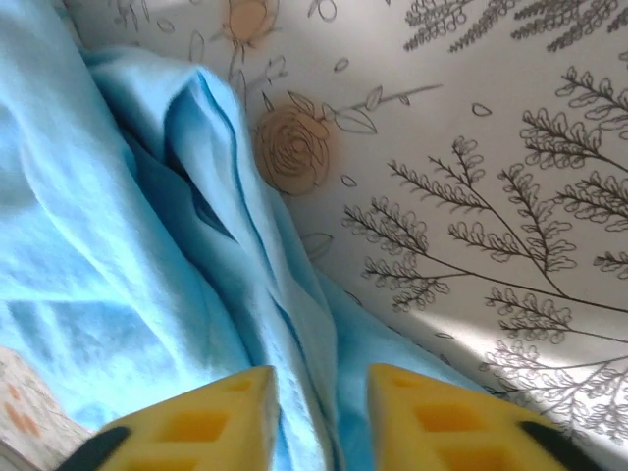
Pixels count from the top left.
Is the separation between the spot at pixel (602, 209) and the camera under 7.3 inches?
yes
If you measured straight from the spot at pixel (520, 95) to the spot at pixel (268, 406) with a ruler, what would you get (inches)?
3.3
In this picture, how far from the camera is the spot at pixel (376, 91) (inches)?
3.7
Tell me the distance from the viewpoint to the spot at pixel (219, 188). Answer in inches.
4.1
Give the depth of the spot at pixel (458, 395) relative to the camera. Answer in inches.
2.8
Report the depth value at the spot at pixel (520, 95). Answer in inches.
3.1
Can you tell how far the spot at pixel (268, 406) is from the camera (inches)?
3.2
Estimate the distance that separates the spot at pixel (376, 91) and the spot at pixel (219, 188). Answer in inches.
1.9
